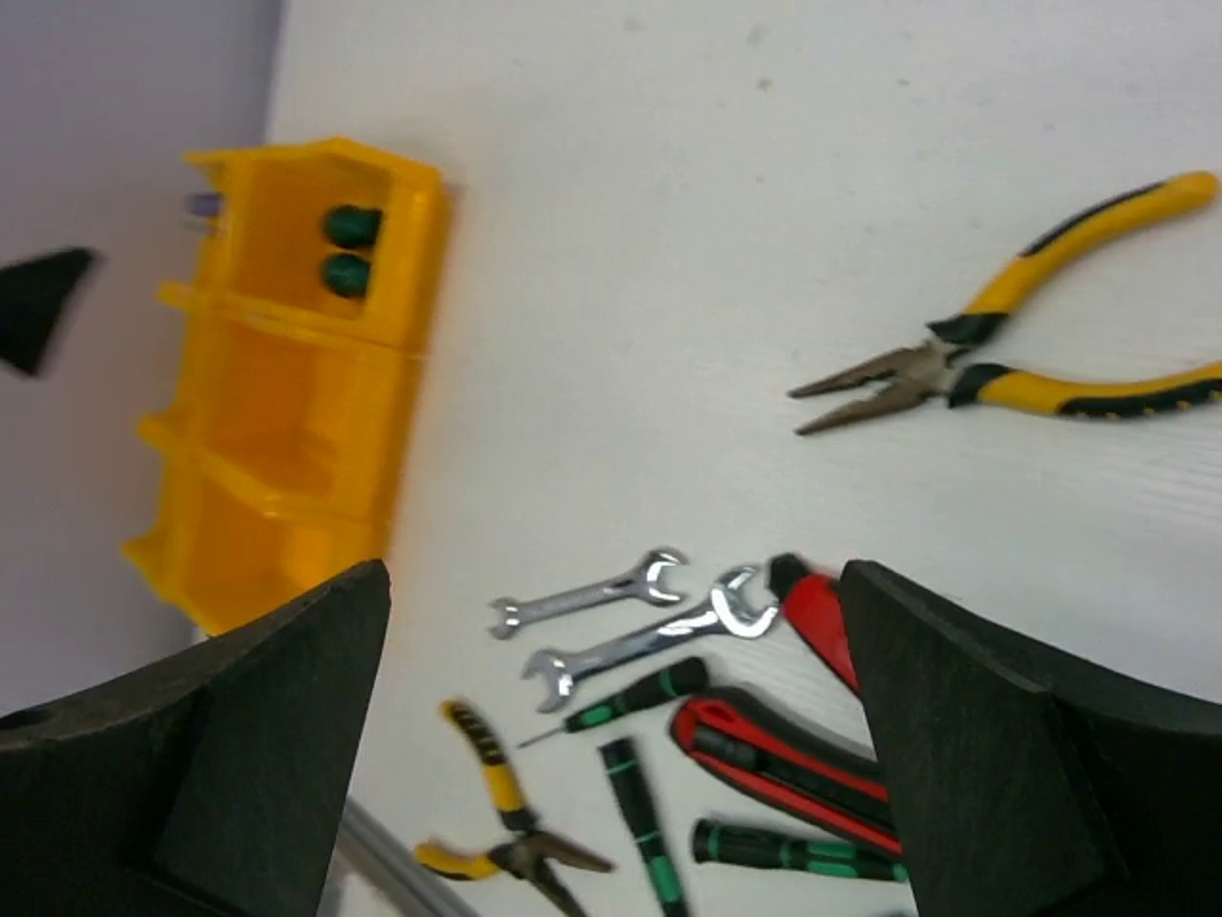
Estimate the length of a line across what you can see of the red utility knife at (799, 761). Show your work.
Actual size ≈ 3.4 cm
Opposite edges: (775, 806), (814, 736)
Apparent size = √((814 − 775)² + (806 − 736)²) = 80 px
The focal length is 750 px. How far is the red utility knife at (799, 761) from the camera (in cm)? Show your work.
Depth = focal length × actual size / apparent size = 750 × 3.4 / 80 = 31.9 cm
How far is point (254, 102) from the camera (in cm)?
74.3
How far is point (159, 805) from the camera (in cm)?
7.5
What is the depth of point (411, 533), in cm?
52.3
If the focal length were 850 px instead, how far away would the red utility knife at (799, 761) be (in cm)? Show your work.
Depth = focal length × actual size / apparent size = 850 × 3.4 / 80 = 36.1 cm
